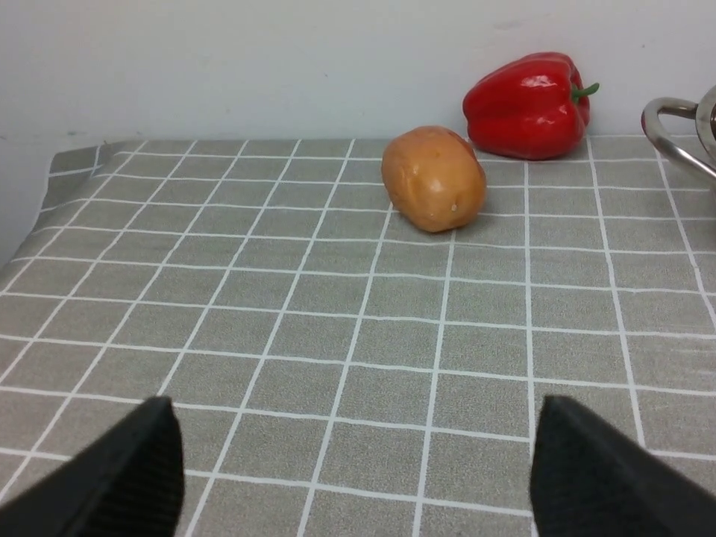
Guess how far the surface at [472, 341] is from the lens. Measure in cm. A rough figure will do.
From the lens, the surface at [472, 341] is about 36 cm away.

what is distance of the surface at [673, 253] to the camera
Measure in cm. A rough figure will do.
Along the camera's viewing axis, the surface at [673, 253] is 41 cm out.

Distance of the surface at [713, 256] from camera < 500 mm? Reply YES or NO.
YES

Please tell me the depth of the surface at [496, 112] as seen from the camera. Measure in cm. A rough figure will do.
Measured from the camera, the surface at [496, 112] is 50 cm away.

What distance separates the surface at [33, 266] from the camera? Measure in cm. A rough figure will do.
Along the camera's viewing axis, the surface at [33, 266] is 44 cm out.

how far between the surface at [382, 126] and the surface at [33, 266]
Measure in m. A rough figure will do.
Going straight from the surface at [382, 126] to the surface at [33, 266] covers 0.29 m.

